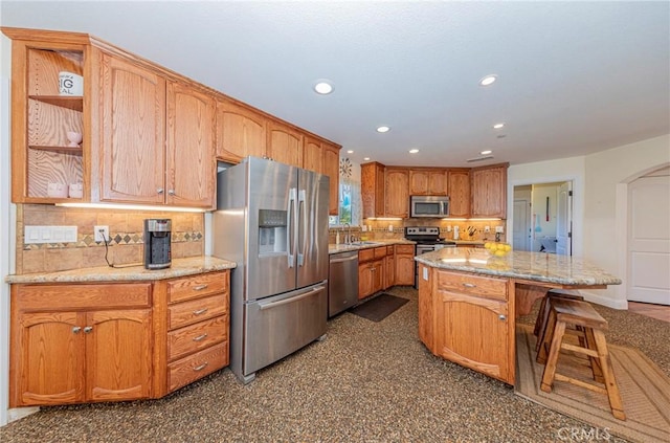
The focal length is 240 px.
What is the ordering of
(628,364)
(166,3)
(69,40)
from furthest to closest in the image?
(628,364) > (69,40) > (166,3)

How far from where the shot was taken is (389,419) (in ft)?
5.10

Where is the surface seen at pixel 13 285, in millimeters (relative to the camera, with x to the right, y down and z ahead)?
(-2001, 397, 1499)

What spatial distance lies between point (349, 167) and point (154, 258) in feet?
11.3

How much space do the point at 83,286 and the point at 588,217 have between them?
6292mm

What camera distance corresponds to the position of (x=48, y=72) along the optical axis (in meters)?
1.69

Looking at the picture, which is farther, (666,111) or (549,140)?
(549,140)

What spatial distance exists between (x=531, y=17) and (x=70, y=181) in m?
3.19

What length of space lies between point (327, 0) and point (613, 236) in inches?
201

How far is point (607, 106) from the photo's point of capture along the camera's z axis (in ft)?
7.66

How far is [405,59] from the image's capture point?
1.68m

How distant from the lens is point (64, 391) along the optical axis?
1524 millimetres

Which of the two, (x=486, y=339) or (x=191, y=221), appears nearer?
(x=486, y=339)

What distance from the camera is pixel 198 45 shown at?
1596mm

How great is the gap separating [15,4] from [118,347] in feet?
6.80

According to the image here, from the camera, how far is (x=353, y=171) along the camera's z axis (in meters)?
4.63

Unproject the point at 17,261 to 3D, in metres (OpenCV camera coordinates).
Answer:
(-2.07, 0.26, 1.57)

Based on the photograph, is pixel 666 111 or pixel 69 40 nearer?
pixel 69 40

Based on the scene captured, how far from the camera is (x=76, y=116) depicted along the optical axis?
1.81 m

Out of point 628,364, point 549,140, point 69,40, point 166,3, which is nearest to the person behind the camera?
point 166,3

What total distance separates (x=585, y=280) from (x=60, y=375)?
3.36 m

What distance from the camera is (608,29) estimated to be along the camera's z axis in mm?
1406

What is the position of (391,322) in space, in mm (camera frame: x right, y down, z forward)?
(706, 1266, 3039)
